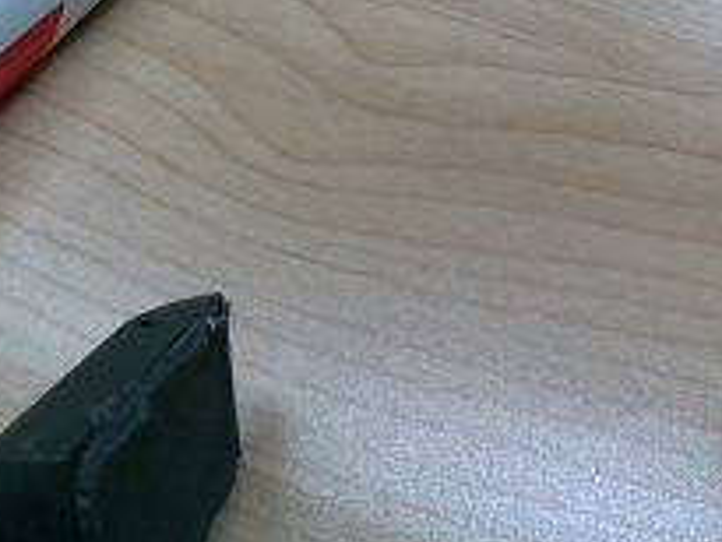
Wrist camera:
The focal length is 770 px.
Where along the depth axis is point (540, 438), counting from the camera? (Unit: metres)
Close to 0.102 m.

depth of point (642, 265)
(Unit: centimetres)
Its depth is about 11.3 cm.

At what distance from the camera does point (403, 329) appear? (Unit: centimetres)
Close to 11.3 cm.

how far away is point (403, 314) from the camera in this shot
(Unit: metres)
About 0.114 m from the camera.

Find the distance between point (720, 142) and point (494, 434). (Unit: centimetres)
It's about 6.4 cm.

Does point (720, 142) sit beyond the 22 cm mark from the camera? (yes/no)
no

